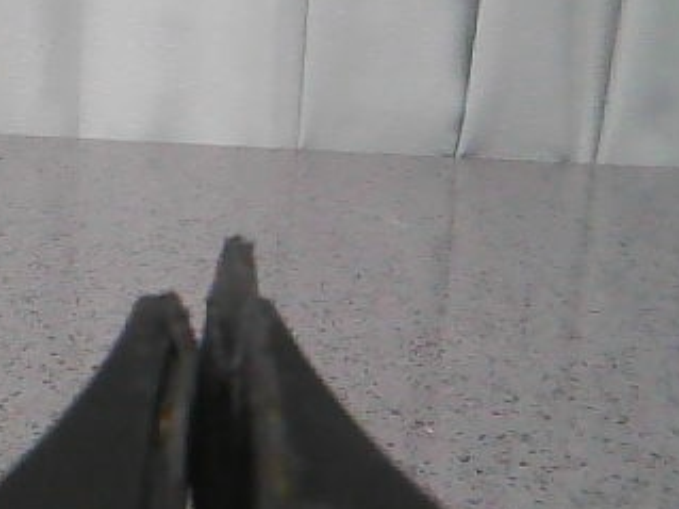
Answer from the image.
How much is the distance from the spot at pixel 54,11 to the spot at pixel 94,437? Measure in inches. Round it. 26
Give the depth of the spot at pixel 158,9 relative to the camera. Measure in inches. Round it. 28
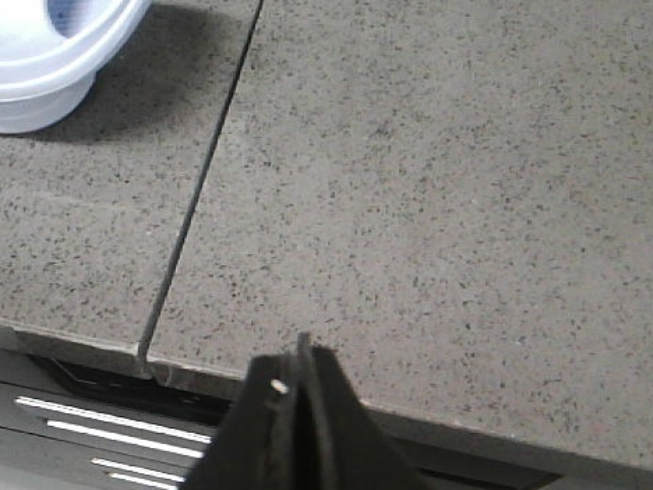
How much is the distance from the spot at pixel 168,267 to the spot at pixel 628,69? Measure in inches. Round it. 11
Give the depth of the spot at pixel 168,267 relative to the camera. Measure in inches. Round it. 13
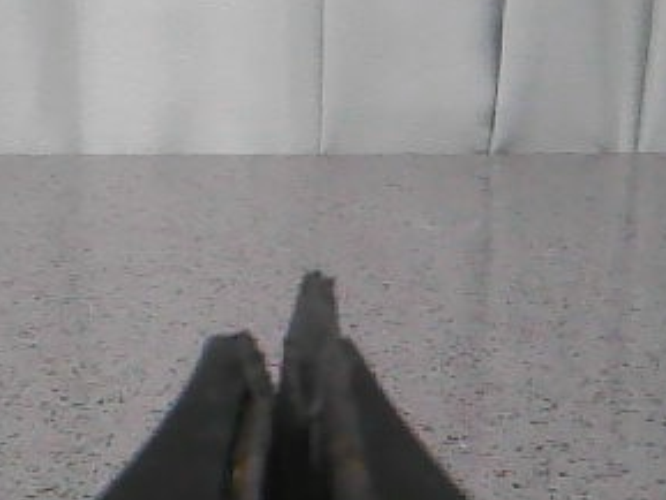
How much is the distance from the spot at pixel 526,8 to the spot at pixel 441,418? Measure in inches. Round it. 16
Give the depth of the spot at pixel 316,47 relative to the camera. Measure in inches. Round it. 29
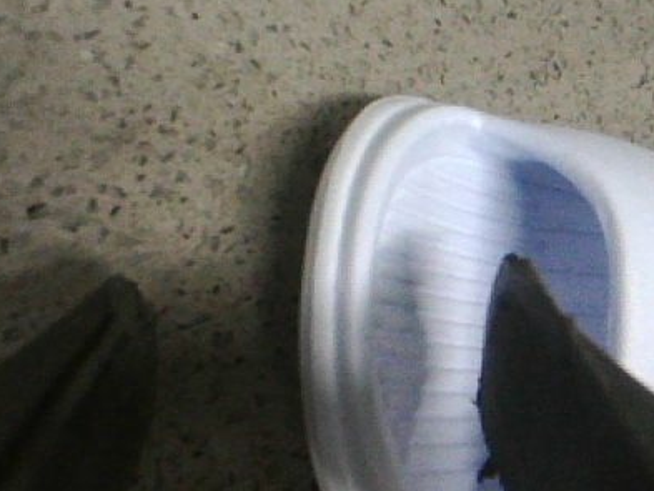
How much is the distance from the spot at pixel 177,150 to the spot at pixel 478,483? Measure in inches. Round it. 3
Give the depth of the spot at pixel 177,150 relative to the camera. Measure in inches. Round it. 6
